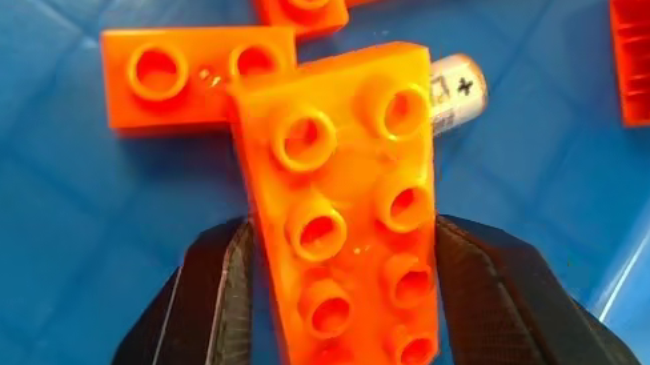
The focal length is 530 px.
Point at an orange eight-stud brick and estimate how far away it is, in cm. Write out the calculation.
Location: (357, 217)
Endpoints: (264, 244), (434, 206)
Size in pixels = sqrt((434 - 264)**2 + (244 - 206)**2) = 174 px
Physical size ~ 3.1 cm
Depth = focal length * physical size / size in pixels = 530 * 3.1 / 174 = 9.4 cm
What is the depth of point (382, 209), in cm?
8.9
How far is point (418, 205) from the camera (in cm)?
9.2
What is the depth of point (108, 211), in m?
0.10
